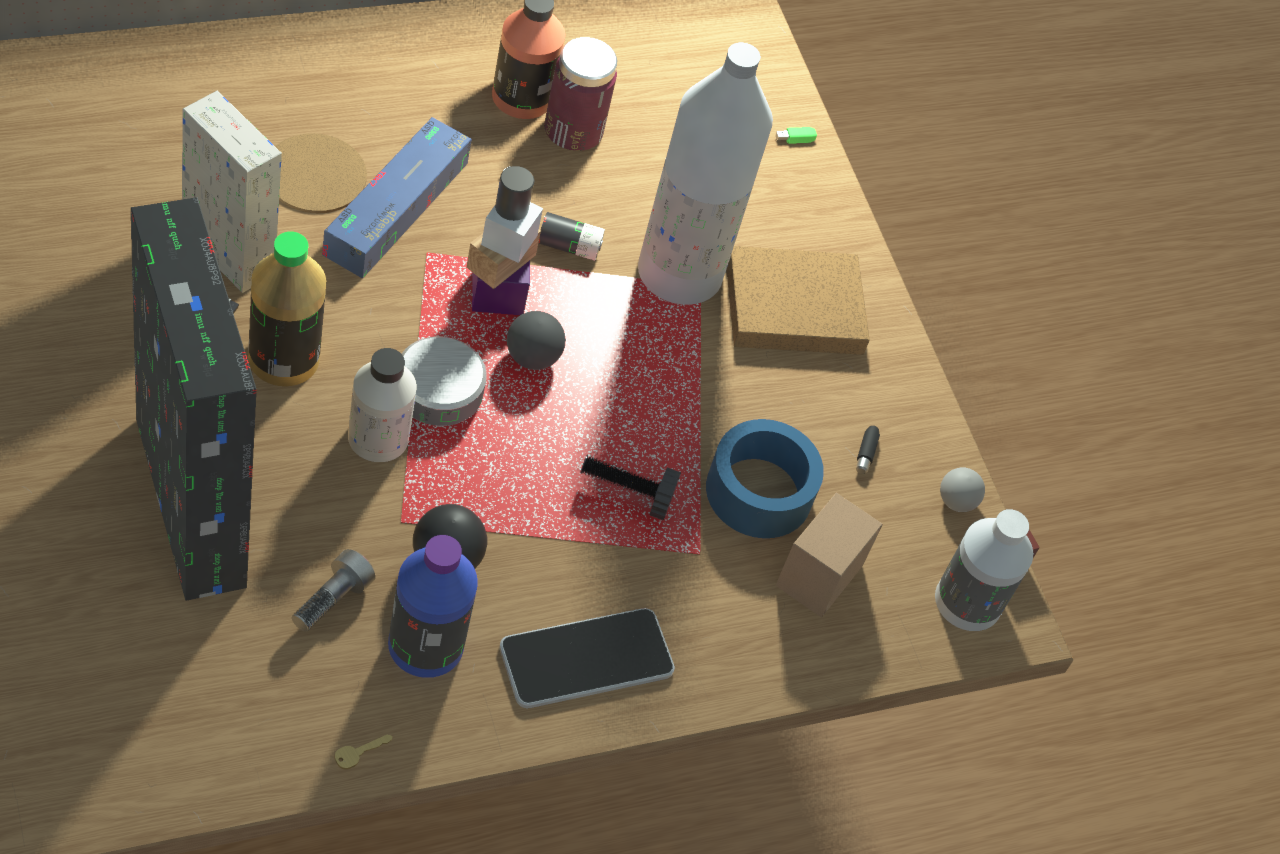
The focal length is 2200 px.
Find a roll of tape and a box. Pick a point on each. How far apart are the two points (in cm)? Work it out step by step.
Roll of tape: at (776, 451), depth: about 210.0 cm
Box: at (797, 300), depth: about 220.4 cm
Offset in the image plane: about 15.2 cm
Depth offset = 220.4 - 210.0 = 10.4 cm
Total distance = sqrt(offset in the image plane^2 + depth offset^2) = sqrt(15.2^2 + 10.4^2) = 18.4 cm
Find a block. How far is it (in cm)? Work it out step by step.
Position in the image: (511, 233)
Edge pixels: (488, 215), (534, 237)
Span in pixels = sqrt((534 - 488)^2 + (237 - 215)^2) = 51 px
Actual span: about 4.8 cm
Distance from the camera = focal length * actual span / span in pixels = 2200 * 4.8 / 51 = 207.1 cm
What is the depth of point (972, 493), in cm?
209.0
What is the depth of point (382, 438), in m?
2.008
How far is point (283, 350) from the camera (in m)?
2.025
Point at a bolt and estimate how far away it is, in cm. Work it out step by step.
Position in the image: (342, 581)
Edge pixels: (297, 627), (365, 559)
Span in pixels = sqrt((365 - 297)^2 + (627 - 559)^2) = 96 px
Actual span: about 8.4 cm
Distance from the camera = focal length * actual span / span in pixels = 2200 * 8.4 / 96 = 192.5 cm
